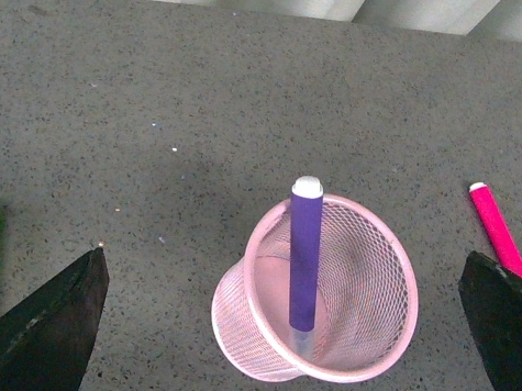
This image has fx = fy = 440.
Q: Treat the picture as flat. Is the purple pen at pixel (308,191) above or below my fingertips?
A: Above.
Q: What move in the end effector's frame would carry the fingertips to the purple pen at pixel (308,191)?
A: Right 2.3 cm, down 3.8 cm, forward 9.6 cm.
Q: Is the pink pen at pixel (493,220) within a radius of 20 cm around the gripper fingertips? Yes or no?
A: No.
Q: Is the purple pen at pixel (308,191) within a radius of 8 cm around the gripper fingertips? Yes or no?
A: No.
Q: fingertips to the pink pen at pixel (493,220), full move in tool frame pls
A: Right 20.9 cm, down 15.0 cm, forward 22.8 cm.
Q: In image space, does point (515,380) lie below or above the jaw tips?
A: Below.
